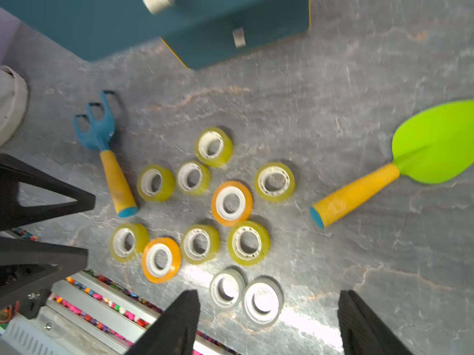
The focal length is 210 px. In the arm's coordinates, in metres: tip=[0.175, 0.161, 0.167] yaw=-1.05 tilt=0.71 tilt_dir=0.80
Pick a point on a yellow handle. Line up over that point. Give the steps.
Yellow handle: pixel (341, 202)
Spot straight below the gripper: (297, 261)
Error right in the image ~ 0.048 m
Error up in the image ~ 0.058 m
Image right, in the arm's axes = (cos(yaw), sin(yaw)) = (cos(-1.05), sin(-1.05)) = (0.498, -0.867)
Image up, in the arm's axes = (-sin(yaw), cos(yaw)) = (0.867, 0.498)
Move = error right * image right + error up * image up = 0.048 * (0.498, -0.867) + 0.058 * (0.867, 0.498) = (0.074, -0.013) m
Goal = tip + move = (0.175, 0.161) + (0.074, -0.013) = (0.249, 0.148) m
Length of the move = sqrt(0.074**2 + (-0.013)**2) = 0.075 m
Lined up before moving (within 0.02 m)? 0.075 >= 0.02, so no
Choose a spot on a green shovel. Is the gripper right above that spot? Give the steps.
Green shovel: pixel (442, 139)
Spot straight below the gripper: (297, 261)
Error right in the image ~ 0.158 m
Error up in the image ~ 0.123 m
Image right, in the arm's axes = (cos(yaw), sin(yaw)) = (cos(-1.05), sin(-1.05)) = (0.498, -0.867)
Image up, in the arm's axes = (-sin(yaw), cos(yaw)) = (0.867, 0.498)
Move = error right * image right + error up * image up = 0.158 * (0.498, -0.867) + 0.123 * (0.867, 0.498) = (0.185, -0.076) m
Goal = tip + move = (0.175, 0.161) + (0.185, -0.076) = (0.360, 0.085) m
Length of the move = sqrt(0.185**2 + (-0.076)**2) = 0.200 m
Lined up (within 0.02 m)? 0.200 >= 0.02, so no
